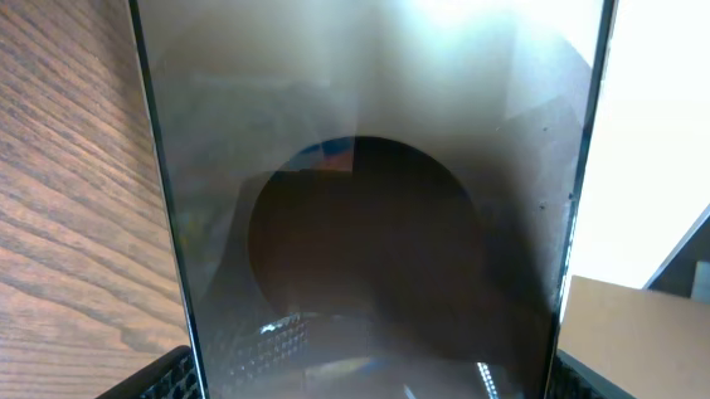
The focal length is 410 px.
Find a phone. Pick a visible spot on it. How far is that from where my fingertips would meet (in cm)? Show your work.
Where the fingertips would meet: at (369, 371), depth ≈ 9.5 cm
Phone: at (371, 123), depth ≈ 7.3 cm
Forward = object depth - fingertip depth = 7.3 - 9.5 = -2.2 cm
Right of the fingertips ≈ 0.1 cm
Down from the fingertips ≈ -5.2 cm
Total distance = sqrt(forward^2 + right^2 + down^2) = sqrt((-2.2)^2 + 0.1^2 + (-5.2)^2) = 5.6 cm
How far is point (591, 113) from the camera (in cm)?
7.0
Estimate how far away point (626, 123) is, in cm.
43.4
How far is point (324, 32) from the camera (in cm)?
6.8
